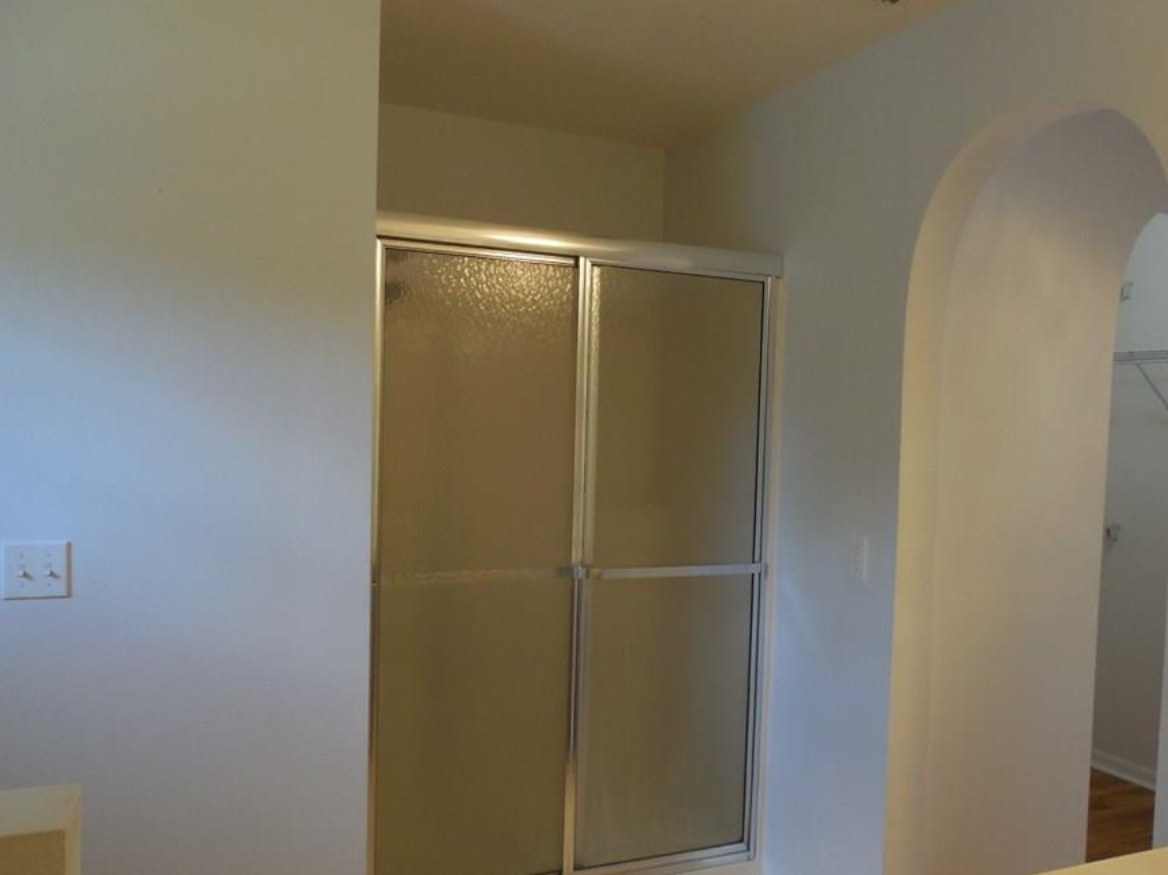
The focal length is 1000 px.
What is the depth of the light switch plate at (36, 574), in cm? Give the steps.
Edges: (1, 570), (72, 570)
Real size ≈ 14.3 cm
Apparent size = 72 - 1 = 71 px
Distance = focal length × real size / apparent size = 1000 × 14.3 / 71 = 201.4 cm
